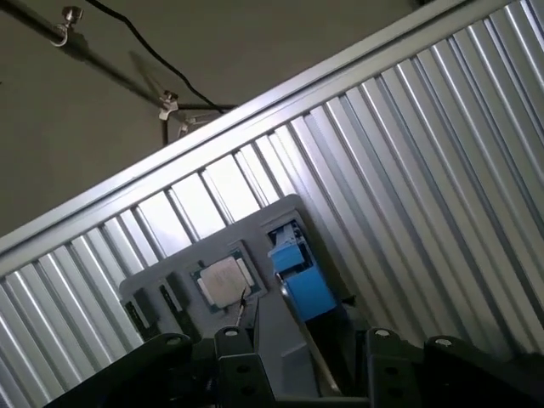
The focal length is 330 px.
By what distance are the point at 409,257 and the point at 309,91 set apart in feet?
0.65

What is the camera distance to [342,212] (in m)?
0.34

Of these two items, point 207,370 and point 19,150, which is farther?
point 19,150

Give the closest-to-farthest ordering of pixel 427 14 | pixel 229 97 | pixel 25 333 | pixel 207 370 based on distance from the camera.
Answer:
pixel 207 370 < pixel 427 14 < pixel 25 333 < pixel 229 97

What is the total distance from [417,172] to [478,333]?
0.18m

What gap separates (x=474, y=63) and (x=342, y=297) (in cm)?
27.0

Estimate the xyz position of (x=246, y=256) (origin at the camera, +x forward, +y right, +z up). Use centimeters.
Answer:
(32.3, -2.7, -4.9)

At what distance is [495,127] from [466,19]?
0.11 metres

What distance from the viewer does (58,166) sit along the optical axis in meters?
1.13

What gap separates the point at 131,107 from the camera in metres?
1.11

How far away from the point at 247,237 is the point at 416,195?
0.17 metres

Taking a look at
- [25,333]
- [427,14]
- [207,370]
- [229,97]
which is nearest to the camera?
[207,370]

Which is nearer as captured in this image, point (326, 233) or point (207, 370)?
point (207, 370)

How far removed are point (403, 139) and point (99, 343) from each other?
38.0cm

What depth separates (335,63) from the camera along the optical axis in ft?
1.08

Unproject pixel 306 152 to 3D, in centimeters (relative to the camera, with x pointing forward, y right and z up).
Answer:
(33.6, 3.3, 5.4)

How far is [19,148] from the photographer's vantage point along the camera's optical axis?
3.701ft

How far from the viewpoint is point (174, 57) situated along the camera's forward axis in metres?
1.08

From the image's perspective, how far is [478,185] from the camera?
335 mm

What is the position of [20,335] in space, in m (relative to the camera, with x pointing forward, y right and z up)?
(0.349, -0.268, -0.137)

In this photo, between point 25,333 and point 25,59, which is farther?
point 25,59

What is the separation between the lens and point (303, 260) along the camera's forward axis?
0.576 ft

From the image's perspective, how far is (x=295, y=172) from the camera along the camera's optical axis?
1.105ft
